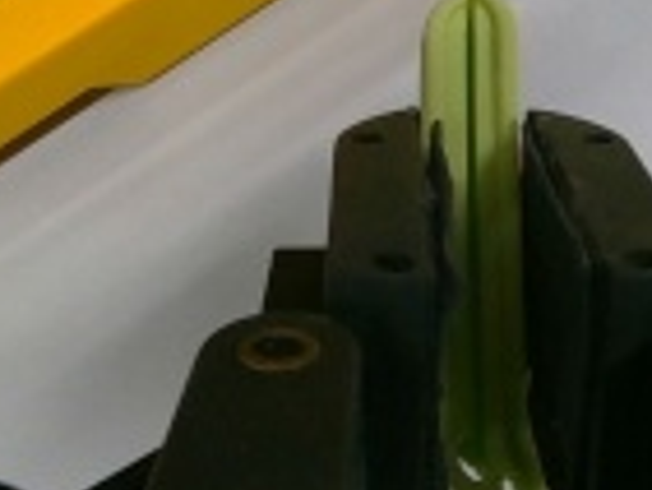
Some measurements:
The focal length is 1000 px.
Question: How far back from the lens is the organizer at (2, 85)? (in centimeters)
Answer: approximately 15.3 centimeters

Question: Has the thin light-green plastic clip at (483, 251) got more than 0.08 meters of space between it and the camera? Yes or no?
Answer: yes

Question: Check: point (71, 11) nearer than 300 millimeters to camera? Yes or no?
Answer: yes

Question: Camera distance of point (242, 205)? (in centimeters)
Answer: approximately 16.5 centimeters

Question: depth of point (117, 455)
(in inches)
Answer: approximately 6.0 inches

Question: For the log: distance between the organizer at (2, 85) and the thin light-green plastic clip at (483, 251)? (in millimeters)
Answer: approximately 84 millimeters

